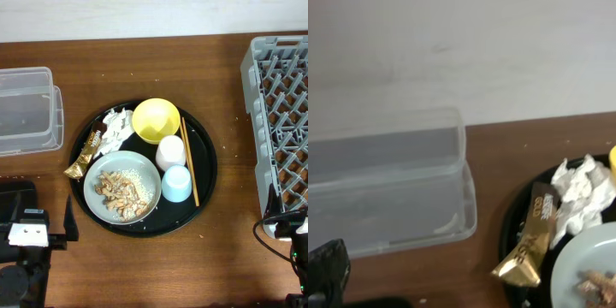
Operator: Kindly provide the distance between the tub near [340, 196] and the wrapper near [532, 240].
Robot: 199 mm
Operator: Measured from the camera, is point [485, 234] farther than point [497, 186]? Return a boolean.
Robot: false
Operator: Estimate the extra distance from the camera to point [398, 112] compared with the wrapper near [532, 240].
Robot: 340 mm
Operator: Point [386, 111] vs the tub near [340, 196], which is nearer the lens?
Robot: the tub near [340, 196]
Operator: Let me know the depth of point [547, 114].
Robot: 619 mm
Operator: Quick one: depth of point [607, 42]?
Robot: 538 mm
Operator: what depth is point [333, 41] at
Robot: 549 mm
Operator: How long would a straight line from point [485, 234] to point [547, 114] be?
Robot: 376 mm
